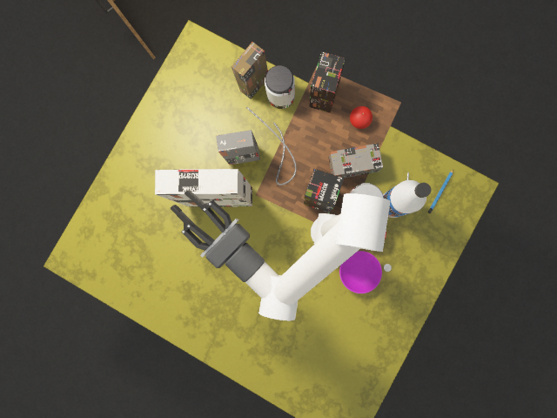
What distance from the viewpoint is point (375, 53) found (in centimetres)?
206.5

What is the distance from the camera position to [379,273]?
117.4cm

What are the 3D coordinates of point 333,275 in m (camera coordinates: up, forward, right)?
(-0.182, 1.205, 0.151)

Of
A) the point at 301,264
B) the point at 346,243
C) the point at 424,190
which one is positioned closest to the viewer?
the point at 346,243

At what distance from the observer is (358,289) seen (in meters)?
1.180

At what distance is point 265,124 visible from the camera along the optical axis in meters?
1.246

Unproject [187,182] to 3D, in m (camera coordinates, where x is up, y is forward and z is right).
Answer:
(0.057, 0.949, -0.196)

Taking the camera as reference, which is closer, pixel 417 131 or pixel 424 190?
pixel 424 190

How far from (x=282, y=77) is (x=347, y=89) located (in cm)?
22.2

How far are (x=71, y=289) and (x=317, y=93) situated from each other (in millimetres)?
1544

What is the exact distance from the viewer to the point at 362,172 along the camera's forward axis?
1187 mm

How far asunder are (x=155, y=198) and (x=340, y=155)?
531 mm

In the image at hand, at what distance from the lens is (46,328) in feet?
6.648

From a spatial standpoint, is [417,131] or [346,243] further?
[417,131]

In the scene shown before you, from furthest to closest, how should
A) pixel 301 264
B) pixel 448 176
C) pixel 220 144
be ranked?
pixel 448 176 > pixel 220 144 > pixel 301 264

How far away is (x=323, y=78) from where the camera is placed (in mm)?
1083

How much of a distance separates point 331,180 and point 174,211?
14.70 inches

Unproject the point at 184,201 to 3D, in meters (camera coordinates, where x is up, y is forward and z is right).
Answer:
(0.018, 1.098, -0.235)

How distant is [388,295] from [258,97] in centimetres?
66.0

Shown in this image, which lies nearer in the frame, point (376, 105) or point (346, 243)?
point (346, 243)

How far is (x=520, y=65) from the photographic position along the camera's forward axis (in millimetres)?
2028

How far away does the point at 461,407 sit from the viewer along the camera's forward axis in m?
1.910

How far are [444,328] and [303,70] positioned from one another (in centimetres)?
133.6
